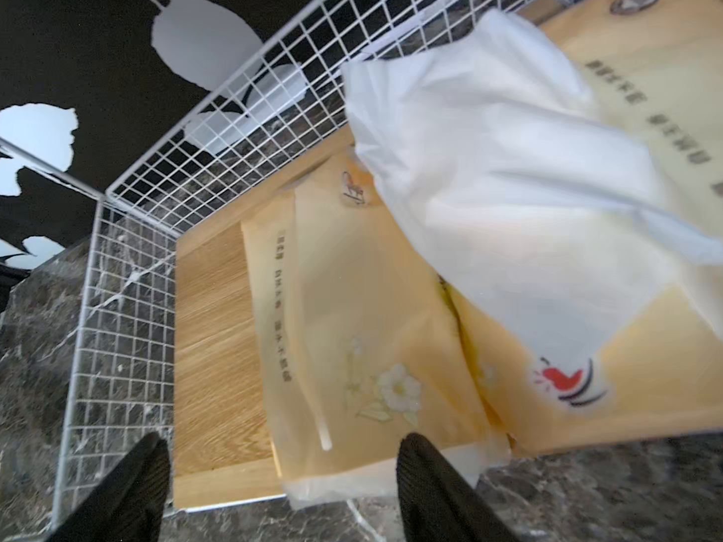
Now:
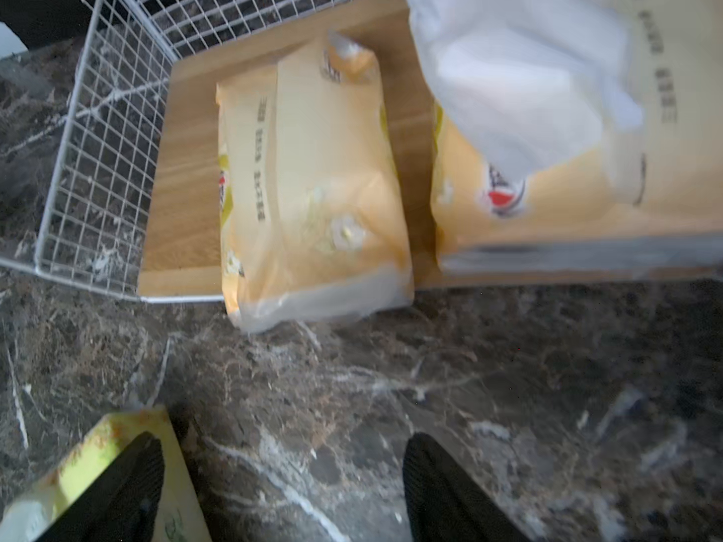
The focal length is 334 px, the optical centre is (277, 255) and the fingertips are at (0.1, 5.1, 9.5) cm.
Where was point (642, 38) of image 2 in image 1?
[670, 149]
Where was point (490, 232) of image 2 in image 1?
[566, 428]
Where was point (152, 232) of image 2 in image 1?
[179, 426]
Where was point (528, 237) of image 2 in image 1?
[632, 432]
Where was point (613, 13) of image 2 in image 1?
[614, 128]
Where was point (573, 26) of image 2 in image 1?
[569, 151]
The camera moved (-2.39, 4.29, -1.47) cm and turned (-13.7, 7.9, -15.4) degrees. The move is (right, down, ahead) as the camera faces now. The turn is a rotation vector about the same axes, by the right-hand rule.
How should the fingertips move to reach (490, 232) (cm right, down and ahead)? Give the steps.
Same point in image 1: (566, 428)
Lens distortion: small
With the camera's turn undone = (566, 428) rotated by (13.7, -7.9, 15.4) degrees = (436, 377)
Disparity in y = 377 - 232 = 145 px
Pixels from centre = 377 - 255 = 122 px
Depth = (focal length · move down - pixels from centre · move ahead) / disparity = (334 · 4.29 - 122 · (-1.47)) / 145 = (1432.86 - (-179.34)) / 145 = 1612.2 / 145 = 11.1 cm
Right of the camera = (x - centre x) · depth / focal length = (490 - 277) · 11.1 / 334 = 7.1 cm
Down from the camera = (y - centre y) · depth / focal length = (232 - 255) · 11.1 / 334 = -0.8 cm
Offset = (right, down, depth) - fingertips = (7.1, -0.8, 11.1) - (0.1, 5.1, 9.5) = (7.0, -5.9, 1.6) cm
If I closed now, would that point be between the fingertips? no
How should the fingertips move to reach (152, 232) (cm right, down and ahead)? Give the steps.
Same point in image 1: (179, 426)
Lens distortion: small, but non-square pixels can throw off triangulation
Depth by eye ≈ 24.0 cm
Right of the camera ≈ -9.0 cm
Down from the camera ≈ -1.5 cm
Offset = (right, down, depth) - fingertips = (-9.0, -1.5, 24.0) - (0.1, 5.1, 9.5) = (-9.1, -6.6, 14.5) cm
If I closed now, would that point be between the fingertips? no
